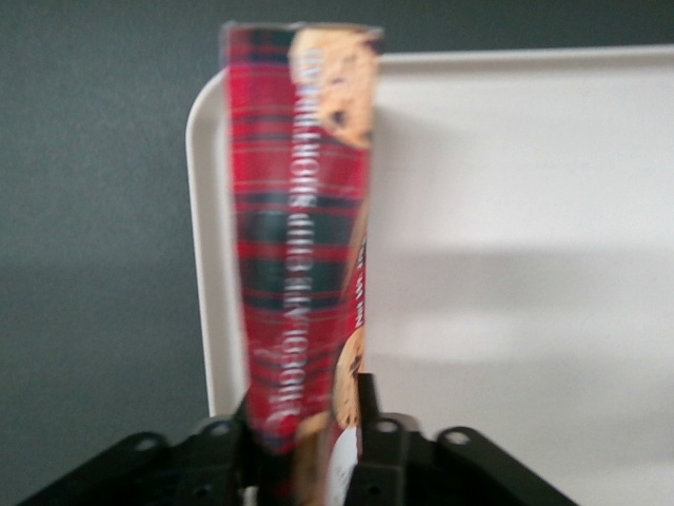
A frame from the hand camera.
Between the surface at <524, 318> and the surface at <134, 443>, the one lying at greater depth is the surface at <524, 318>.
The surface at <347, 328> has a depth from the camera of 0.12m.
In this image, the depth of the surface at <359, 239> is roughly 0.11m.
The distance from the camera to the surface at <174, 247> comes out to 0.19m.
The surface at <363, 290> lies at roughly 0.17m from the camera.
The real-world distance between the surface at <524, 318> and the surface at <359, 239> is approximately 0.13m.
